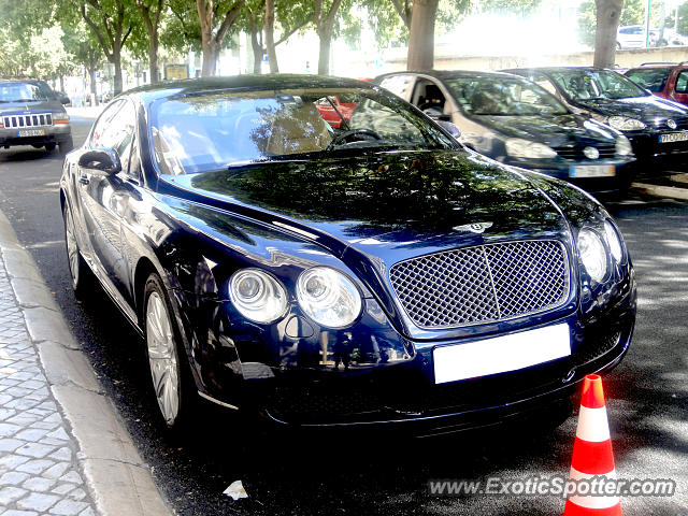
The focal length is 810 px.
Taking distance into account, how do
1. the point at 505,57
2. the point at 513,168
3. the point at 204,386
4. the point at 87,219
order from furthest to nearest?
the point at 505,57 → the point at 87,219 → the point at 513,168 → the point at 204,386

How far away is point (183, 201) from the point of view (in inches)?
146

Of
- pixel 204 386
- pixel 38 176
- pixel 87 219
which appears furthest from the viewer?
pixel 38 176

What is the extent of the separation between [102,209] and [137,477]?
6.48ft

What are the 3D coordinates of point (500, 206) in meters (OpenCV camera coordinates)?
(0.65, -0.21, 3.38)

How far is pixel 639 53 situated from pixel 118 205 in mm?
34899

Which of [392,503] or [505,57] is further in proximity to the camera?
[505,57]

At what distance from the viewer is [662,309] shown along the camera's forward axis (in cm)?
550

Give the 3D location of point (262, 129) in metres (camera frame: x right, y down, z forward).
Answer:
(-0.45, -0.71, 4.46)

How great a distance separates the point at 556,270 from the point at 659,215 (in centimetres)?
667

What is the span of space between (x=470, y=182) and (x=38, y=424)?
220 centimetres

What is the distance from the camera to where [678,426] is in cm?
366

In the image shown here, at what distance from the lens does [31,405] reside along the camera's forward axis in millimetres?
3750

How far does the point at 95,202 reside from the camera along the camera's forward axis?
489cm

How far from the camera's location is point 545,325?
311cm

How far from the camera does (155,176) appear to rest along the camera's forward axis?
4.07 meters

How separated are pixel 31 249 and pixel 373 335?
5.99m

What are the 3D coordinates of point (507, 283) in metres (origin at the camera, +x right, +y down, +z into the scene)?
(0.63, 0.10, 3.11)

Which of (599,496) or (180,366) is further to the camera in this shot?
(180,366)

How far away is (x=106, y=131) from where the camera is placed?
5441 mm

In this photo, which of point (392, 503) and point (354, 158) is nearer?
point (392, 503)

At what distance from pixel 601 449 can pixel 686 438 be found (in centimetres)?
109

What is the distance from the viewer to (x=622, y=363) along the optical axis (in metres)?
4.49
